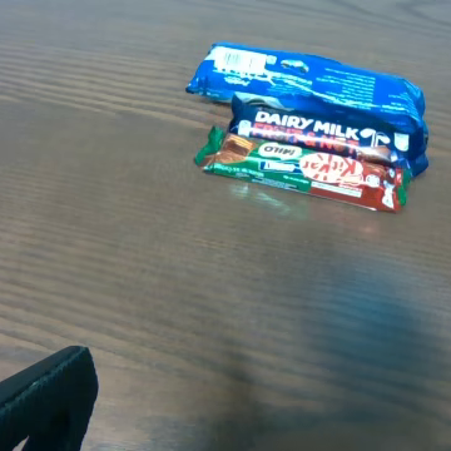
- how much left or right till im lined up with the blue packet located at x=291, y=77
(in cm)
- 0.9 cm to the right.
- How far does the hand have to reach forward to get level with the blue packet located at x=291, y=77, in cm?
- 23.5 cm.
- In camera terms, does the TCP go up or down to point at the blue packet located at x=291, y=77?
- Up.
